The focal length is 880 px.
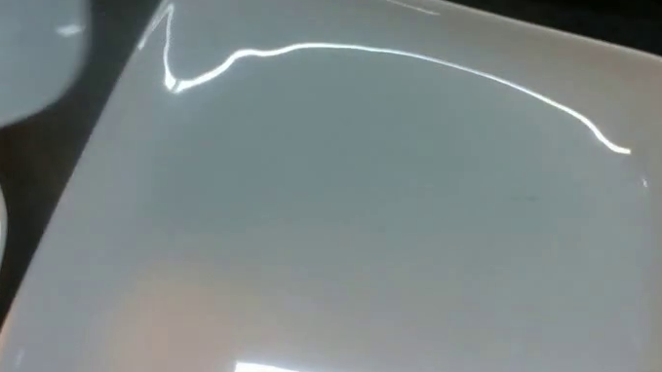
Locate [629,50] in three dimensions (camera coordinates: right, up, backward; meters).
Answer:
(0.127, 0.058, -0.369)

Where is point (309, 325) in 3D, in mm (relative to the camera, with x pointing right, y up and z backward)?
(-8, -51, -322)

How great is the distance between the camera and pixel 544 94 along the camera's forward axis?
0.376m

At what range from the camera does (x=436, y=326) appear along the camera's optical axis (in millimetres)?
324

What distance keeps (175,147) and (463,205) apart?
0.115 meters

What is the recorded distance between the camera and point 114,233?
0.335 metres

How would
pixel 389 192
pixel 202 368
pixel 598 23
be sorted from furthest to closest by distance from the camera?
pixel 598 23
pixel 389 192
pixel 202 368

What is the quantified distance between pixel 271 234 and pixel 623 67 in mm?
166

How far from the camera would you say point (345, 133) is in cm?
36.2

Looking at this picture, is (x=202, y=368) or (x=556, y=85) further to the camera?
(x=556, y=85)

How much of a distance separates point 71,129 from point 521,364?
195mm

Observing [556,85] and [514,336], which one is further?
[556,85]

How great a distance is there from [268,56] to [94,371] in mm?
147

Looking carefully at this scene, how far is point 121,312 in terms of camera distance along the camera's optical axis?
1.055 ft

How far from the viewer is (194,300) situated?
32.5 cm

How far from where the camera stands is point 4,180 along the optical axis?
13.64 inches

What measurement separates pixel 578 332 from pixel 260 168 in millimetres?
138

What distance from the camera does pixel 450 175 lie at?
355mm

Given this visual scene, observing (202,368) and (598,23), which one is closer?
(202,368)

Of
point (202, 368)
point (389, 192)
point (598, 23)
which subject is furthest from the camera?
point (598, 23)

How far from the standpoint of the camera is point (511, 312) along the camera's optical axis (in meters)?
0.328

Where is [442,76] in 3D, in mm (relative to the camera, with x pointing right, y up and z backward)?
(48, 47, -378)

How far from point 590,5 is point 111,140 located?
221 mm
